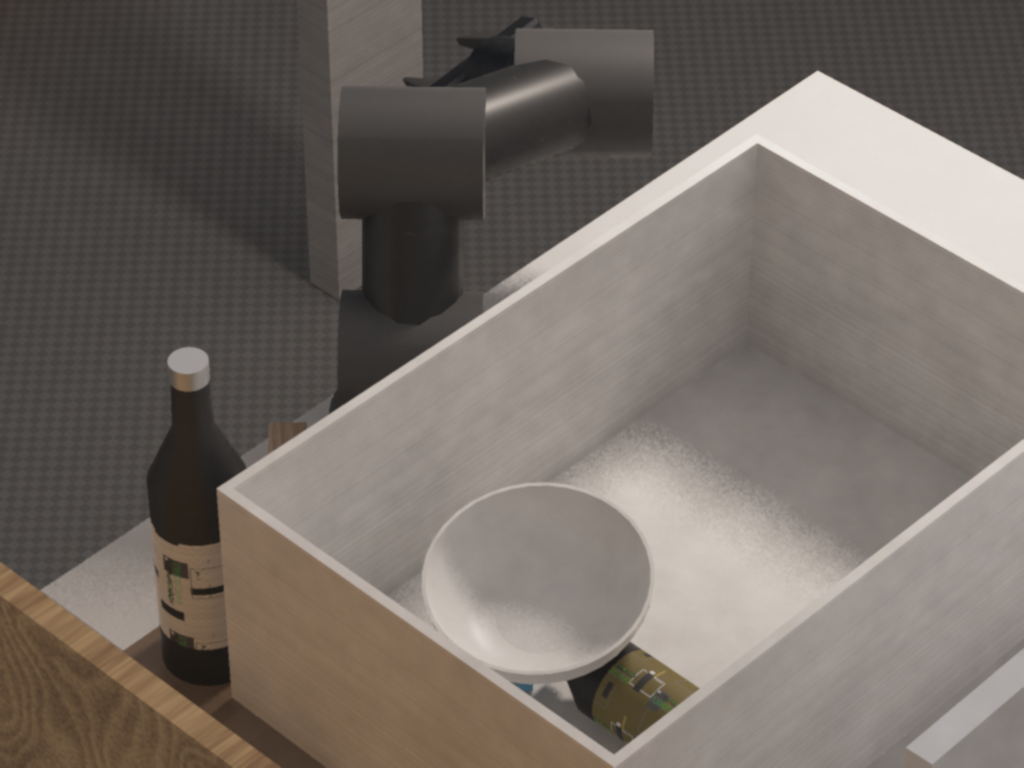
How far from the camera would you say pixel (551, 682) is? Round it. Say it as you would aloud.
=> two hundred seventy-three centimetres
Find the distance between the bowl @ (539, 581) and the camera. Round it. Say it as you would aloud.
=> two hundred eighty-three centimetres
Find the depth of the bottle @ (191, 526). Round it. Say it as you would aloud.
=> two hundred seventy-four centimetres
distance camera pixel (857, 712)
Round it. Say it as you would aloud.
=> two hundred seventy-two centimetres
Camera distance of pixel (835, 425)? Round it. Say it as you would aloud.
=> three hundred seven centimetres
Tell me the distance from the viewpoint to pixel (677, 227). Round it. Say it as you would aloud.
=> two hundred ninety-eight centimetres
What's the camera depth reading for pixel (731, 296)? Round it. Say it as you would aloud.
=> three hundred nine centimetres
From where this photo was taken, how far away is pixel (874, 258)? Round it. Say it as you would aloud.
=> two hundred ninety-seven centimetres
